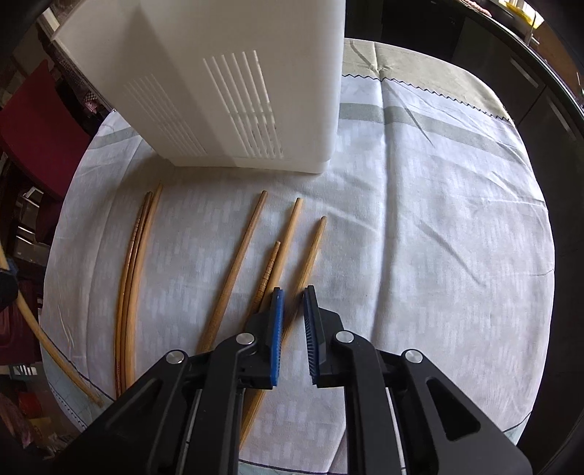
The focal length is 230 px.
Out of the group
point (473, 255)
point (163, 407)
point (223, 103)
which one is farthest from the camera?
point (473, 255)

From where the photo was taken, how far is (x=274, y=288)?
123 mm

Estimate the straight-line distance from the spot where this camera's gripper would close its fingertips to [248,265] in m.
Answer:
0.035

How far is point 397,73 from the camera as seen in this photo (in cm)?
17.5

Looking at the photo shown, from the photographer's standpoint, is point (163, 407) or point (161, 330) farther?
point (161, 330)

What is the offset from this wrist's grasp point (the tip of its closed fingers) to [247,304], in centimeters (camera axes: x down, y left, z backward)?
(0.1, 2.7, -0.1)

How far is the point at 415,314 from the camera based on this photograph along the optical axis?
0.116 m

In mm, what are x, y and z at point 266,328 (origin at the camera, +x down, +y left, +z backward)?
(37, 10, -90)

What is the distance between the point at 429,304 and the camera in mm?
116

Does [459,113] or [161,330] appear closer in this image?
[161,330]

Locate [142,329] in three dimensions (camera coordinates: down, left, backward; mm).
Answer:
(66, 111, -132)

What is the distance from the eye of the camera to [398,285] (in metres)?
0.122

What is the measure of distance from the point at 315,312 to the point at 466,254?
0.379ft

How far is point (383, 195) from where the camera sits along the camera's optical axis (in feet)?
0.455

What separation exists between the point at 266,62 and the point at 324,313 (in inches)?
4.23

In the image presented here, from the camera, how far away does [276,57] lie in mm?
62

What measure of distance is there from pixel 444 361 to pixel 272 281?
12.4 cm

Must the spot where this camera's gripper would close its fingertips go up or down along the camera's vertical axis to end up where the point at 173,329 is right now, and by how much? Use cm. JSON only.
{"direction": "down", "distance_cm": 2.3}

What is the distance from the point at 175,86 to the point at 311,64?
0.210 ft

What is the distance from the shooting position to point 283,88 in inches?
3.08

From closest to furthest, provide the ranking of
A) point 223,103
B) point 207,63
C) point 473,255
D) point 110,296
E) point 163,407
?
point 163,407, point 207,63, point 223,103, point 473,255, point 110,296

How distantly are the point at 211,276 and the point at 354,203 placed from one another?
0.103 m

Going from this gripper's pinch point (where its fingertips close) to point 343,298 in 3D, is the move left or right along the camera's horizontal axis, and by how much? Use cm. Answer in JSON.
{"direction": "right", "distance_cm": 2.9}

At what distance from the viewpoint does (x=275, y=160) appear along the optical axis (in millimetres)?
138

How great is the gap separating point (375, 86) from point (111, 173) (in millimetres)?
291

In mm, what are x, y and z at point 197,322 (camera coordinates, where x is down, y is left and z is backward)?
(53, 60, -130)

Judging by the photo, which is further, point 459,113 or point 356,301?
point 459,113
